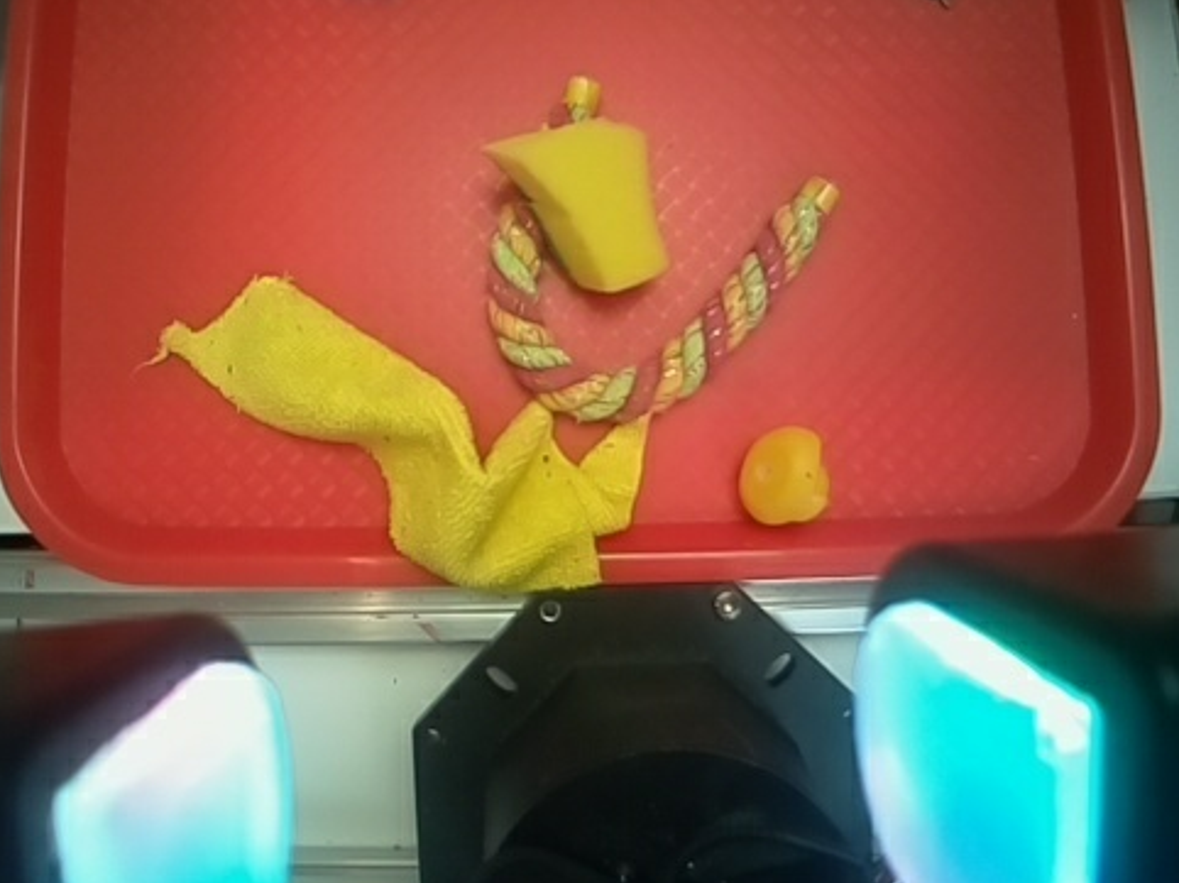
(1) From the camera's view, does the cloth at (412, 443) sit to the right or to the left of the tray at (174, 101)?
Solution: Right
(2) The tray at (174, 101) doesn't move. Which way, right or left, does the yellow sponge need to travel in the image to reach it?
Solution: Left
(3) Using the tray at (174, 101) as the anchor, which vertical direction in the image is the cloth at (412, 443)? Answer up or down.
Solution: Down
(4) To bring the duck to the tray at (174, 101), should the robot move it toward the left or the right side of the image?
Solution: Left
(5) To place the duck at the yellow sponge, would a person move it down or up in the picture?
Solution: Up
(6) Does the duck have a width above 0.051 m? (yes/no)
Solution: No
